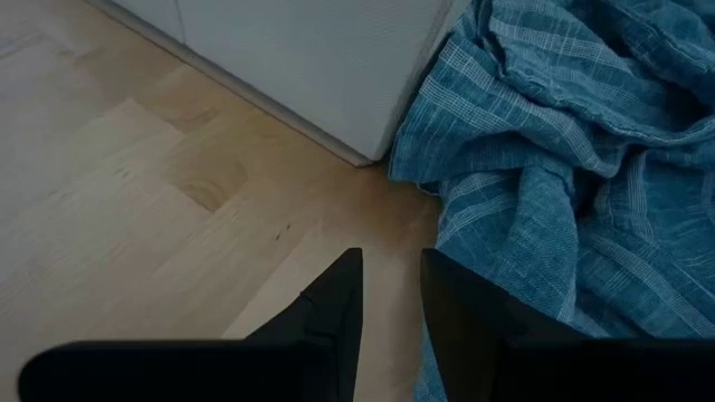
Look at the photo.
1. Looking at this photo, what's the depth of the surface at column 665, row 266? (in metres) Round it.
Roughly 0.18 metres.
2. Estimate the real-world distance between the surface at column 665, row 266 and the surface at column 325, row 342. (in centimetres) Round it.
Approximately 20 centimetres.
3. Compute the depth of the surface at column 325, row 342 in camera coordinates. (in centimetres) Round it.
Close to 6 centimetres.
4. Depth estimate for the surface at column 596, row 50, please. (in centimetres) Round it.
That's 17 centimetres.
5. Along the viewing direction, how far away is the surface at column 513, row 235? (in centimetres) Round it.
Around 16 centimetres.
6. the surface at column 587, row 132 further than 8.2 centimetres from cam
yes
